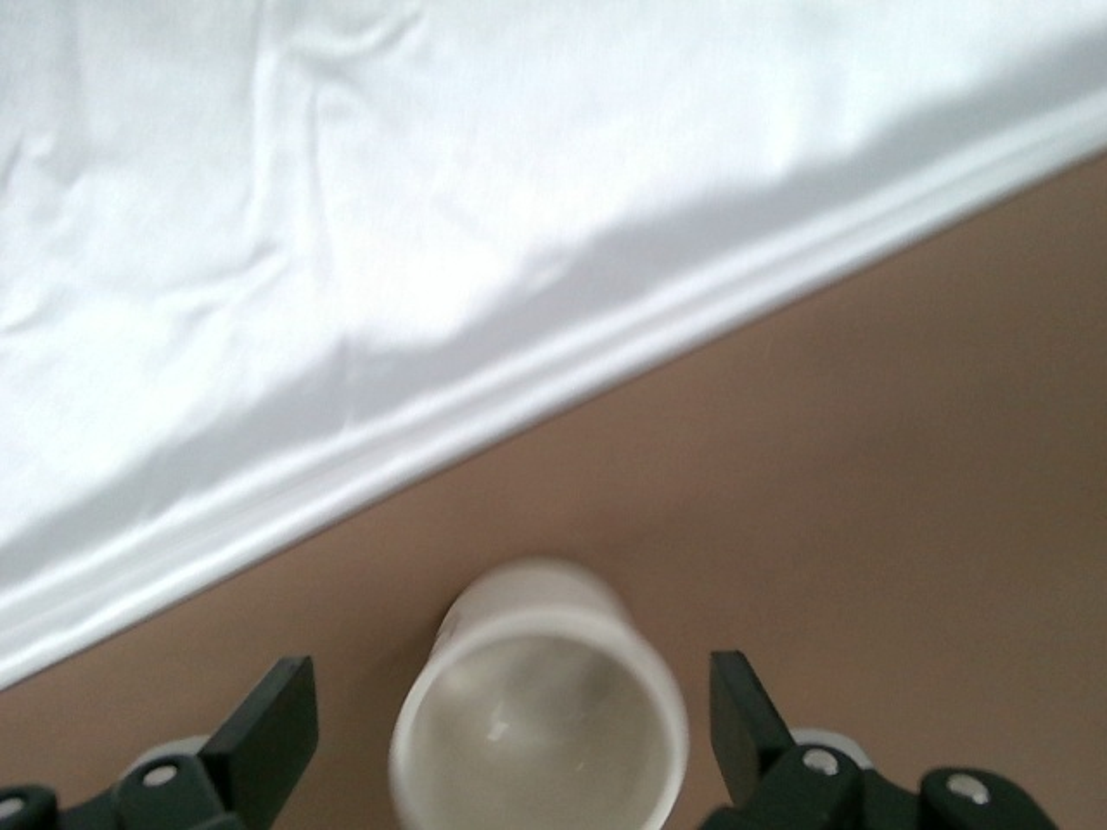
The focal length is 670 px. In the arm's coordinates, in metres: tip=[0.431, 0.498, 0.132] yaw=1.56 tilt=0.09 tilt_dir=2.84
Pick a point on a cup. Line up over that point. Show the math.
Cup: pixel (543, 721)
Where the gripper would land: (522, 542)
Error right in the image ≈ 0.009 m
Error up in the image ≈ -0.081 m
Image right, in the arm's axes = (cos(yaw), sin(yaw)) = (cos(1.56), sin(1.56)) = (0.011, 1.000)
Image up, in the arm's axes = (-sin(yaw), cos(yaw)) = (-1.000, 0.011)
Move = error right × image right + error up × image up = 0.009 × (0.011, 1.000) + (-0.081) × (-1.000, 0.011) = (0.081, 0.008) m
Target = tip + move = (0.431, 0.498) + (0.081, 0.008) = (0.512, 0.506) m
Length of the move = √(0.081² + 0.008²) = 0.081 m
Already lined up (within 0.02 m)? 0.081 ≥ 0.02, so no
